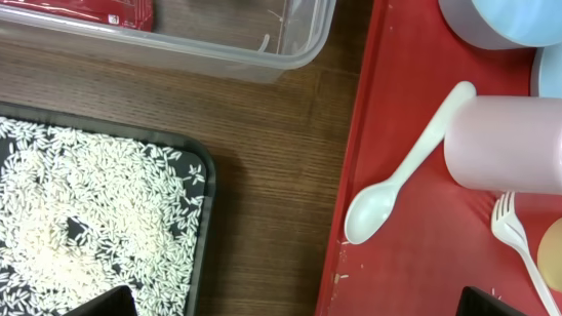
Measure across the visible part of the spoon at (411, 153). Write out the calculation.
Physical span: about 15.7 cm
Edge pixels: (347, 239), (466, 81)
Span in the image = sqrt((466 - 347)^2 + (239 - 81)^2) = 198 px
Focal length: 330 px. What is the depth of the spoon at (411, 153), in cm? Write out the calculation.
Distance = focal length * physical span / span in the image = 330 * 15.7 / 198 = 26.2 cm
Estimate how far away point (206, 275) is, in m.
0.25
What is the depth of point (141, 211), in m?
0.24
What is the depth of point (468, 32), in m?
0.25
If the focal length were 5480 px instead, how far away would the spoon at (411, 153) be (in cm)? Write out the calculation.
Distance = focal length * physical span / span in the image = 5480 * 15.7 / 198 = 434.5 cm
